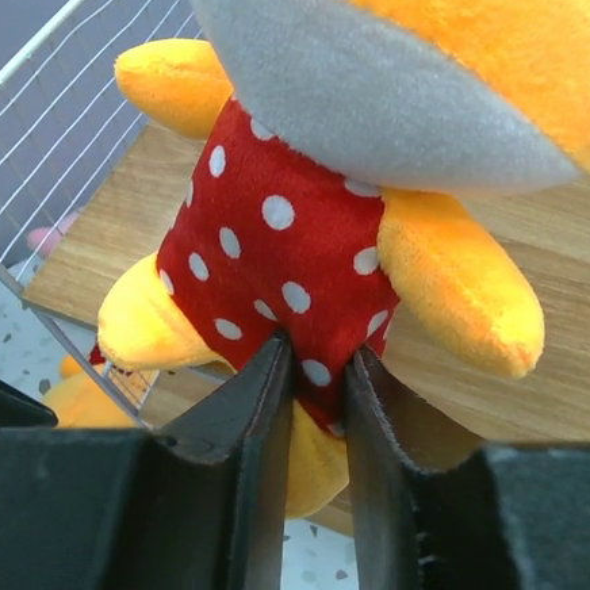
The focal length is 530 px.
Is the toy at <379, 81> within a radius of 7.7 inches around the gripper fingertips?

yes

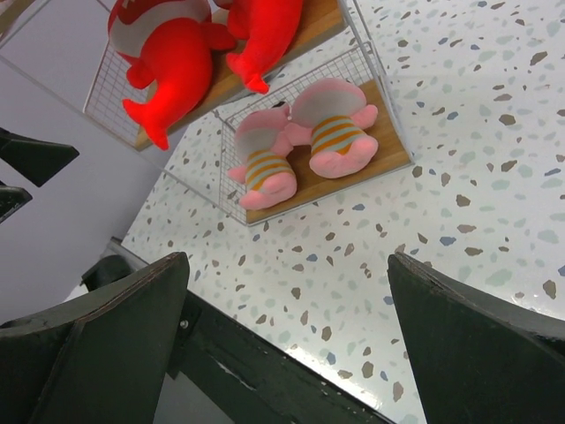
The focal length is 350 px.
Is the bottom board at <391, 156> within a radius of 6.6 inches around the gripper fingertips?

no

